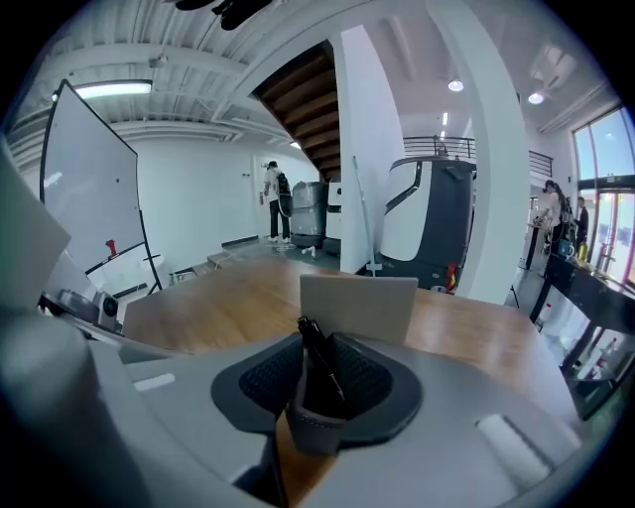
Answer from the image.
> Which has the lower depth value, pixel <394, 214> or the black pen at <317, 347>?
In this photo, of pixel <394, 214> and the black pen at <317, 347>, the one closer to the camera is the black pen at <317, 347>.
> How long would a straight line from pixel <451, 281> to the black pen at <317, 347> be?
distance from pixel <451, 281> to the black pen at <317, 347> is roughly 1.197m
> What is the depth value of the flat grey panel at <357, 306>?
The z-distance from the camera to the flat grey panel at <357, 306> is 0.098m.
